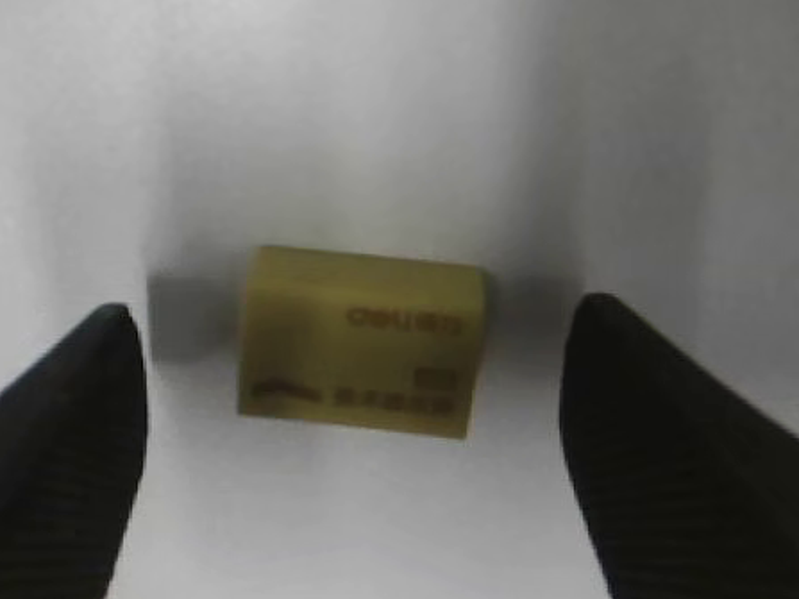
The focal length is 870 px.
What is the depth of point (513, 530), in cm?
13.3
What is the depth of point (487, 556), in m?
0.135
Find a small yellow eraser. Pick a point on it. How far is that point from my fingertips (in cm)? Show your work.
Where the fingertips would meet: at (356, 369), depth ≈ 12.1 cm
Small yellow eraser: at (363, 340), depth ≈ 11.4 cm
Forward = object depth − fingertip depth = 11.4 − 12.1 = -0.7 cm
Right of the fingertips ≈ 0.1 cm
Down from the fingertips ≈ -0.5 cm
Total distance = √(forward² + right² + down²) = √((-0.7)² + 0.1² + (-0.5)²) = 0.9 cm
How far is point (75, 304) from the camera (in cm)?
12.3
